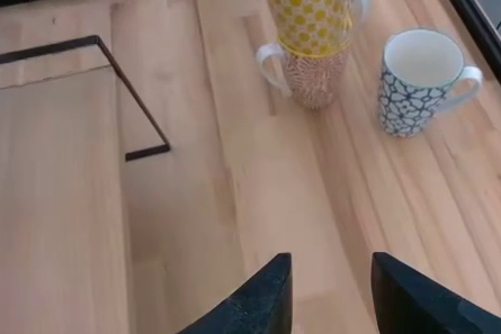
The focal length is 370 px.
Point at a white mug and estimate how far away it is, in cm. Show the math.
Pixel: (422, 64)
Opposite edges: (392, 37), (439, 110)
Span in the image = sqrt((439 - 392)^2 + (110 - 37)^2) = 87 px
True span ≈ 9.6 cm
Depth = focal length * true span / span in the image = 370 * 9.6 / 87 = 40.8 cm
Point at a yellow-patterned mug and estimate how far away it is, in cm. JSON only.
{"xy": [318, 21], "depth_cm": 36.1}
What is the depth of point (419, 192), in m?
0.445
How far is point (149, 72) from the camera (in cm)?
53.2
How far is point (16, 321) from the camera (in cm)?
24.9
